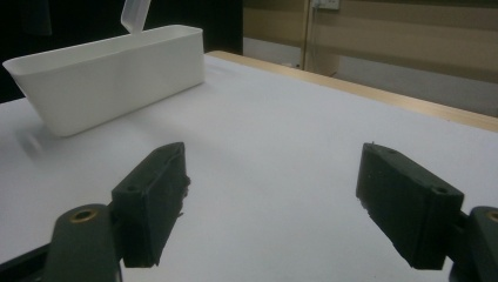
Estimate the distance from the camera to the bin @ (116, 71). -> It's 36.1 cm away.
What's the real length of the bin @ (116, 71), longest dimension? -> Looks like 25.6 cm.
